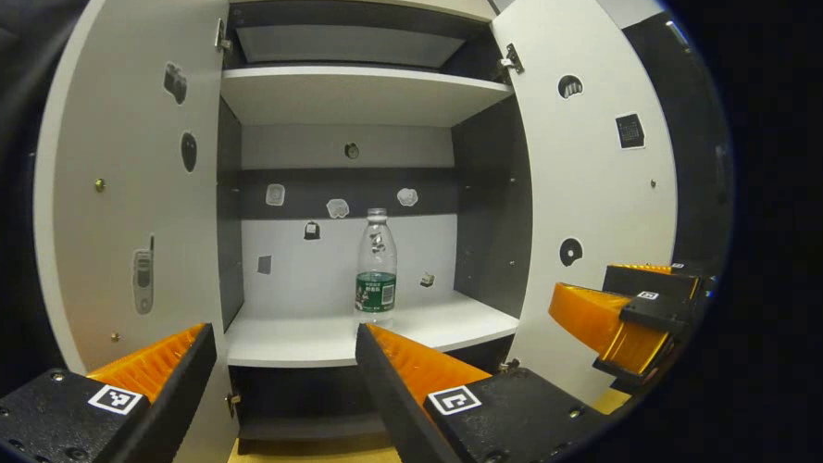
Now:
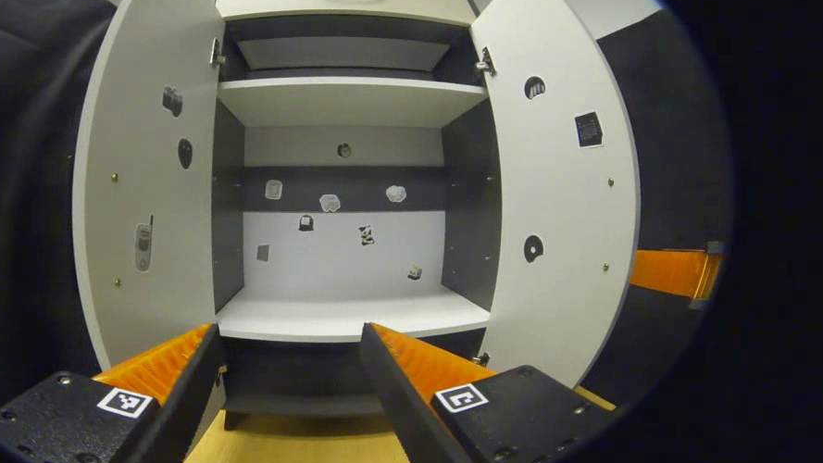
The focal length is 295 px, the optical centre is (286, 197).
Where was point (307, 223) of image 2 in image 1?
[313, 231]
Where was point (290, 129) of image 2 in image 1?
[292, 127]
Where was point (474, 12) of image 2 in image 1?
[493, 8]
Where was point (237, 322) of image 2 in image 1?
[242, 346]
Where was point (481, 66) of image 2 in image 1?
[506, 63]
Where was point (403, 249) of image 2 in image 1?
[414, 256]
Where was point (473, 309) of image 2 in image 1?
[496, 316]
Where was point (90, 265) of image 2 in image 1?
[74, 321]
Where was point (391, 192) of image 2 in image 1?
[402, 195]
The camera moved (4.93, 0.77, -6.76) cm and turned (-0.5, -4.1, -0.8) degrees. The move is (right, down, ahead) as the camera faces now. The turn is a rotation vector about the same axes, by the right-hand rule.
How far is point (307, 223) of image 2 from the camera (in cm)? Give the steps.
Same point in image 1: (313, 231)
Lens distortion: small
Corrected for the turn = (313, 231) rotated by (0.5, 4.1, 0.8) degrees = (334, 229)
Disparity in x = 334 - 307 = 27 px
Pixels from centre = 334 - 286 = 48 px
Depth = (focal length · move right - pixels from centre · move ahead) / disparity = (295 · 4.93 - 48 · (-6.76)) / 27 = (1454.35 - (-324.48)) / 27 = 1778.83 / 27 = 65.9 cm
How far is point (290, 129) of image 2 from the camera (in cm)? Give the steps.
Same point in image 1: (292, 127)
Lens distortion: too large to triangulate
Depth by eye ≈ 67.9 cm
